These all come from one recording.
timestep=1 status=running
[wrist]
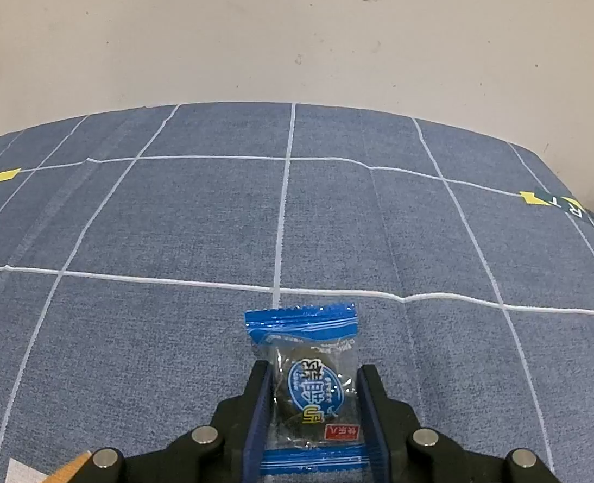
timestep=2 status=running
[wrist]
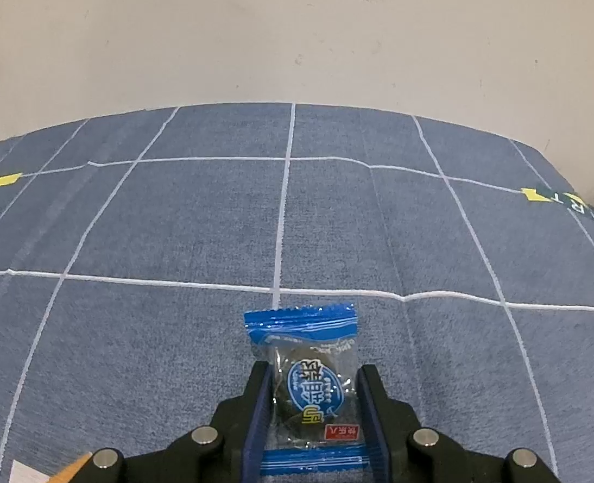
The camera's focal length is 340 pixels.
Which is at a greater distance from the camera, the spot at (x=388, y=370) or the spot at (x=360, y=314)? The spot at (x=360, y=314).
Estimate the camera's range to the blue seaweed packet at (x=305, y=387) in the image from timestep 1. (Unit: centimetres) 9.9 cm.
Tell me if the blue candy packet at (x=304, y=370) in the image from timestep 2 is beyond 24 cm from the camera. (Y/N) N.
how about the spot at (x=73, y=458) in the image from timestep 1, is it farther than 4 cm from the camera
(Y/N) Y.
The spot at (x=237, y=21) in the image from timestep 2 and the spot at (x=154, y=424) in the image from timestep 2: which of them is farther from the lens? The spot at (x=237, y=21) in the image from timestep 2.
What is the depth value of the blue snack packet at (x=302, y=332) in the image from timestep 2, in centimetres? 11.5 cm.
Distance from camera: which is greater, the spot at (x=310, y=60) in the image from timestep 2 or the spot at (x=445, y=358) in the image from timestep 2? The spot at (x=310, y=60) in the image from timestep 2.
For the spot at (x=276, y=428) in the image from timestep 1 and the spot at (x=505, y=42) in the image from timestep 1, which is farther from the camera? The spot at (x=505, y=42) in the image from timestep 1.
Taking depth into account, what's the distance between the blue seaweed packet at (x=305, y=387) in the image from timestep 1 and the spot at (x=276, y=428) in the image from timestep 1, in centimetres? 1.8 cm.
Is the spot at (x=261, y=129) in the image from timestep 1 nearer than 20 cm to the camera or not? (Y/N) N.
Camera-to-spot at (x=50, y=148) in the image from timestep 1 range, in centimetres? 27.6 cm.
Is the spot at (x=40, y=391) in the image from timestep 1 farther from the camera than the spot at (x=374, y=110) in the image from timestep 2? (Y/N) N.
